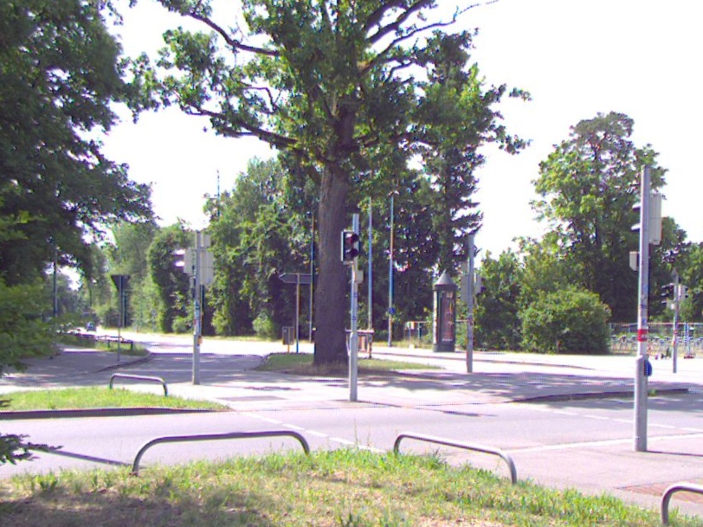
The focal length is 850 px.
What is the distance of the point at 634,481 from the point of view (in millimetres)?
7953

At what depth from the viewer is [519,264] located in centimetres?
5884

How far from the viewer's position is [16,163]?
29.2 metres

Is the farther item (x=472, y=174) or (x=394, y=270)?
(x=394, y=270)

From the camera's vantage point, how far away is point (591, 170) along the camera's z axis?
7940 centimetres

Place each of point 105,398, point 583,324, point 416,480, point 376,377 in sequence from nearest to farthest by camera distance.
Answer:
point 416,480 → point 105,398 → point 376,377 → point 583,324

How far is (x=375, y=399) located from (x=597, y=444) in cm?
570

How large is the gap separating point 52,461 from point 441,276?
1974 inches

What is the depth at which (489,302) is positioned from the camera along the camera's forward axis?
199 ft

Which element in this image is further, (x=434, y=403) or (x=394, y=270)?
(x=394, y=270)

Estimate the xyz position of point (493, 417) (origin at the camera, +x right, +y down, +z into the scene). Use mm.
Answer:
(2215, 2301, 13106)

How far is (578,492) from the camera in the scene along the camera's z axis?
7084 millimetres

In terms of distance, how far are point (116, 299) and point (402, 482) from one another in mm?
27550

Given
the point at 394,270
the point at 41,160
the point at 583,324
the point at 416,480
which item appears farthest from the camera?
the point at 394,270

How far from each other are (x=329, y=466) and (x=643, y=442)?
4.83 m

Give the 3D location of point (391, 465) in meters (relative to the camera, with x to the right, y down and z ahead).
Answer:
(0.39, 1.84, 7.91)

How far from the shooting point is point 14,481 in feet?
21.8

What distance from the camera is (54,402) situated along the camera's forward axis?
12.5 m

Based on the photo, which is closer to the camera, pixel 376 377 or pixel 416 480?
pixel 416 480

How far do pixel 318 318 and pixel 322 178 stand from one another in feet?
12.7

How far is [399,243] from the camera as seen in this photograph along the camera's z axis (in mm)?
76889

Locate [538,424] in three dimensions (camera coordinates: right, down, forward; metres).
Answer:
(2.79, 2.31, 12.56)

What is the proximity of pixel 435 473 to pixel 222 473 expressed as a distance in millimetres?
2018
